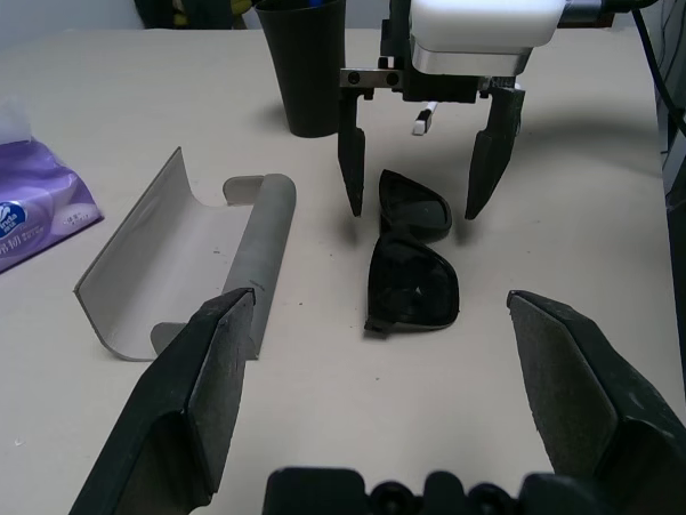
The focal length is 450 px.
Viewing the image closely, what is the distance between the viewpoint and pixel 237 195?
33.9cm

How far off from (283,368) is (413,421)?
0.07 m

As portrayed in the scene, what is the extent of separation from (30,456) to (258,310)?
4.84 inches

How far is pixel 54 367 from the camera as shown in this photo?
0.24 metres

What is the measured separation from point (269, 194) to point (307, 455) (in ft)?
0.58

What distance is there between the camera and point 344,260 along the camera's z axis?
11.29 inches

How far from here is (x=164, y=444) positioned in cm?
7.2

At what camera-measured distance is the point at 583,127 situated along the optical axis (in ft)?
1.28

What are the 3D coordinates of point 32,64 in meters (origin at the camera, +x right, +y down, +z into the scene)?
(-0.569, -0.354, 0.796)

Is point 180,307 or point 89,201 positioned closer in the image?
point 180,307

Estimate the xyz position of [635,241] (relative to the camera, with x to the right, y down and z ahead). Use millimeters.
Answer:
(178, -10, 271)

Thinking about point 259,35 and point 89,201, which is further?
point 259,35

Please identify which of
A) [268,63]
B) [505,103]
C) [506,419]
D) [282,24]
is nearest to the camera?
[506,419]

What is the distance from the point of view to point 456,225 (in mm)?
303

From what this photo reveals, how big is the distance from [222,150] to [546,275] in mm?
313

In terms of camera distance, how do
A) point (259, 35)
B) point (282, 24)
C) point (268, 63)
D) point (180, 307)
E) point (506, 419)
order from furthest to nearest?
point (259, 35) > point (268, 63) > point (282, 24) > point (180, 307) > point (506, 419)

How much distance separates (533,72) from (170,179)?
419 mm

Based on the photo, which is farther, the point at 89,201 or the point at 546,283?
the point at 89,201

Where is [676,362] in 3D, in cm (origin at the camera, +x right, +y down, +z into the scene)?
(15.3, 4.8, 20.5)

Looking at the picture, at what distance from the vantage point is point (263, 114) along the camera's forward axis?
487mm

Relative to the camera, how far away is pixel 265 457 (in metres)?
0.19

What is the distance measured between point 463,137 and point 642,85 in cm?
20.7

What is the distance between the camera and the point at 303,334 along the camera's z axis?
24.3 centimetres
